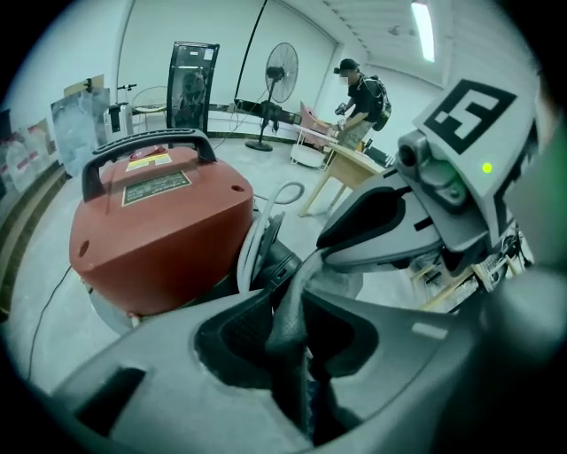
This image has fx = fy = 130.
Query: red canister vacuum cleaner visible?
Result: Yes
